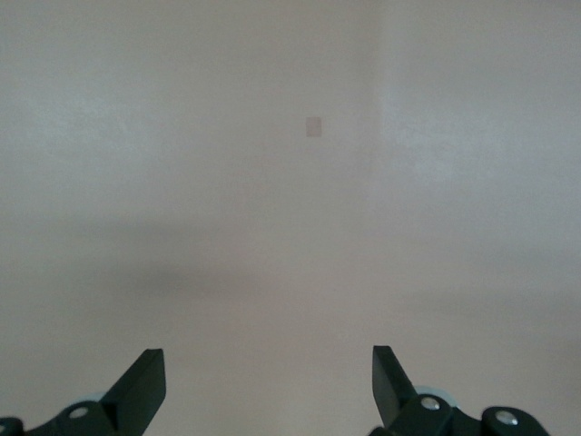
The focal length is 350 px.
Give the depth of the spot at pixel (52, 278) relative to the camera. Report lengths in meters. 0.571m
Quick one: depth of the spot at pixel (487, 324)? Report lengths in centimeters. 58.0cm
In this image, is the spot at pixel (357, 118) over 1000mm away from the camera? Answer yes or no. no
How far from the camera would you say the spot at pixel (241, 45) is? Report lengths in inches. 20.8in
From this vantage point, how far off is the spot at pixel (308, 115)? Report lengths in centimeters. 54.0cm
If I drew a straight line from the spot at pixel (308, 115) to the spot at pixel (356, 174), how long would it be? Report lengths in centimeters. 11.8cm
